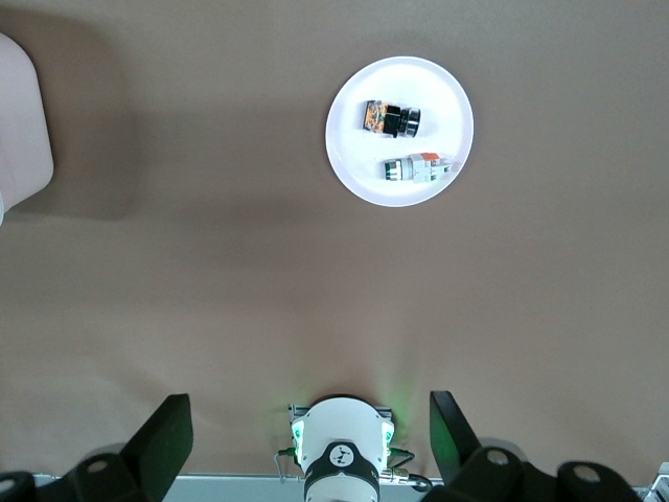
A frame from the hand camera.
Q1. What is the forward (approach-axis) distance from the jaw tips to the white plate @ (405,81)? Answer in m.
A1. roughly 0.348 m

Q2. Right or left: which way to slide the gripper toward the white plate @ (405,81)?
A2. right

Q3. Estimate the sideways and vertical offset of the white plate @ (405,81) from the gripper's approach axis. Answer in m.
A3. right by 0.096 m / up by 0.227 m

